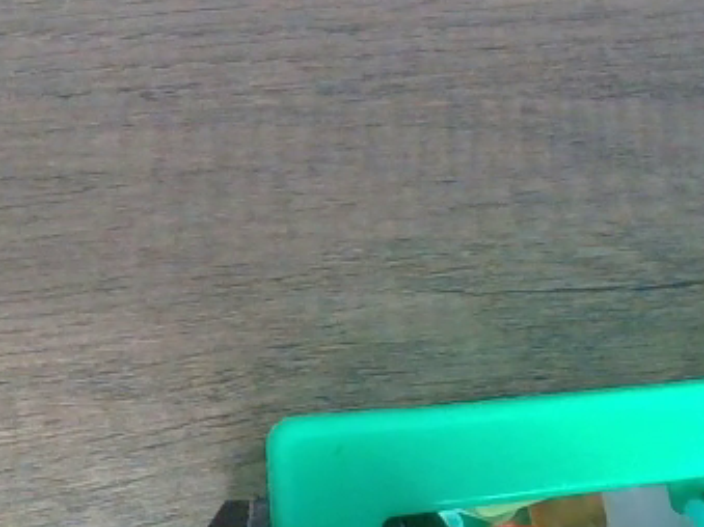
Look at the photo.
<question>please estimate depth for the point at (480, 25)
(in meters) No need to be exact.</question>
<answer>about 0.17 m</answer>
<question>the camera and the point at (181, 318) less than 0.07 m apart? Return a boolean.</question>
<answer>false</answer>
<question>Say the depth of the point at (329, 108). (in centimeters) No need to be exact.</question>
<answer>about 16 cm</answer>
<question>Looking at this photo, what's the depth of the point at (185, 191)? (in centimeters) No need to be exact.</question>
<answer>about 16 cm</answer>
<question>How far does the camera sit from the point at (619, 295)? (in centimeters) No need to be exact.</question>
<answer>about 18 cm</answer>
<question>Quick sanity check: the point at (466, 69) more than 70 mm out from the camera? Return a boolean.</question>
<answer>true</answer>
